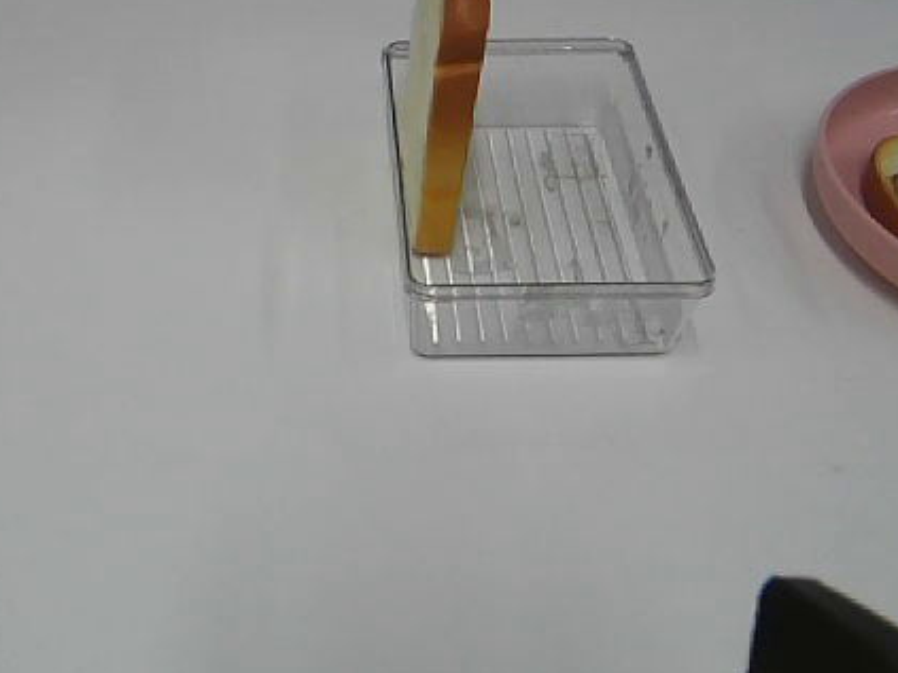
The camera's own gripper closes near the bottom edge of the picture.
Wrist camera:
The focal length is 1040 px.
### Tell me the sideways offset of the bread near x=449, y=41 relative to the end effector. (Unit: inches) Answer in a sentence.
The side offset from the fingertips to the bread near x=449, y=41 works out to 2.1 in right.

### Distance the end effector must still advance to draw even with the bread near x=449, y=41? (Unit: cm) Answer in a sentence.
The gripper's remaining advance to be level with the bread near x=449, y=41 is 36.5 cm.

